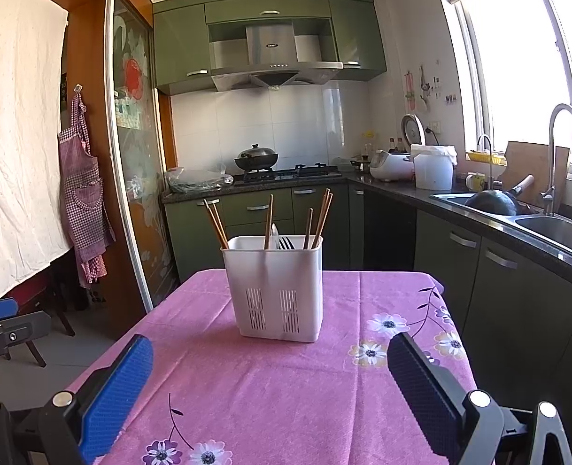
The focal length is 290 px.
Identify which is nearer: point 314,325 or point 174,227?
point 314,325

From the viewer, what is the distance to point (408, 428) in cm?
25.0

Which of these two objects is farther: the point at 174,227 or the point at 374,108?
the point at 374,108

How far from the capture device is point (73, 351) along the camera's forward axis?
1405mm

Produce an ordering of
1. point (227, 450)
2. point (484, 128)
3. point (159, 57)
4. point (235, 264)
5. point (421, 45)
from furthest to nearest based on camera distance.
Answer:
point (159, 57)
point (421, 45)
point (484, 128)
point (235, 264)
point (227, 450)

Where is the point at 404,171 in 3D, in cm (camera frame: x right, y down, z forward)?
(67.6, -35.6, 153.9)

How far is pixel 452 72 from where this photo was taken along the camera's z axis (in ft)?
4.325

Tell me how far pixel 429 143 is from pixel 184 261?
6.218ft

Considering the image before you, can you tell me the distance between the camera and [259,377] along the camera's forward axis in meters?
0.360

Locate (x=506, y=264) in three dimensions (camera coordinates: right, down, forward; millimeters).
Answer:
(593, 69, 608)

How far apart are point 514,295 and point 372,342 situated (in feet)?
1.649

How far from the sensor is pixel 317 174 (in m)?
2.065

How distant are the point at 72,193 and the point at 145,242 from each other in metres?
0.525

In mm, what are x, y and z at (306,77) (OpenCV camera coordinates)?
(177, -1234, 2067)

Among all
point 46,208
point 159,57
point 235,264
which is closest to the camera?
point 235,264

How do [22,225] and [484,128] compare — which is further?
[484,128]

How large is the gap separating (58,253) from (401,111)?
2.372 meters

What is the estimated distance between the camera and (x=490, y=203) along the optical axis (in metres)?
0.875

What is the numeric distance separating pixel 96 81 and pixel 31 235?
83.2 cm

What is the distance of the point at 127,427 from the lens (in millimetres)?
262

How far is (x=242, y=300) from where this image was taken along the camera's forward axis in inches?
17.02

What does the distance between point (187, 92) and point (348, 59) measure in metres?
1.331

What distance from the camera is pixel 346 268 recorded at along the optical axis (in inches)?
84.53
